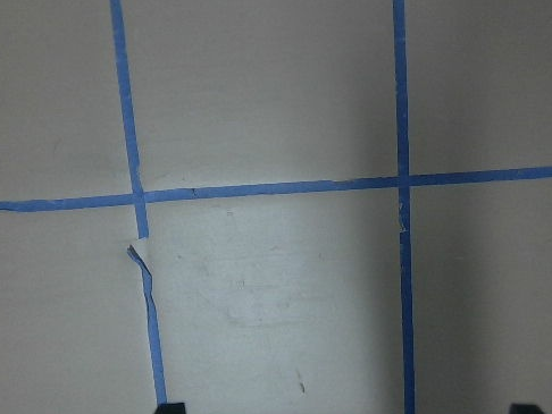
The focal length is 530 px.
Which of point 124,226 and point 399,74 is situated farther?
point 124,226

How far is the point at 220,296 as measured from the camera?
496 mm

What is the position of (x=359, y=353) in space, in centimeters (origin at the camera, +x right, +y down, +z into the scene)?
(8.0, 14.0, 49.4)

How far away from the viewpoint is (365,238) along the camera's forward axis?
47.8 cm

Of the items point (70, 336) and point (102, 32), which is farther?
point (70, 336)

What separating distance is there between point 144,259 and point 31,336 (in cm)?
13.9

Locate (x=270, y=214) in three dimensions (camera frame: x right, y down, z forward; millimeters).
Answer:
(-5, 7, 481)

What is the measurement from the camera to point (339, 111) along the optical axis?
0.46 metres

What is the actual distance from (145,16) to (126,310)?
26.7 cm

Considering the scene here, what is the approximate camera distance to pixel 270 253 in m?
0.49

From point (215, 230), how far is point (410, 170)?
0.609 feet

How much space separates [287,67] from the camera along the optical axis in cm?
45.9

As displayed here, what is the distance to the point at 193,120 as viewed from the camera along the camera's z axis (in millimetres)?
474

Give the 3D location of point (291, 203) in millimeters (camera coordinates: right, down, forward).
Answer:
(14, -3, 478)

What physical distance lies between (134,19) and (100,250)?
209 mm

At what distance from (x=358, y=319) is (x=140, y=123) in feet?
0.88

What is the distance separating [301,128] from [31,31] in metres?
0.25

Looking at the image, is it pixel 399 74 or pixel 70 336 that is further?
pixel 70 336

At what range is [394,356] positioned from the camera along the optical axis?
0.49 meters

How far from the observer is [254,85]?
46.4 centimetres

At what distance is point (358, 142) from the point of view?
0.47 m
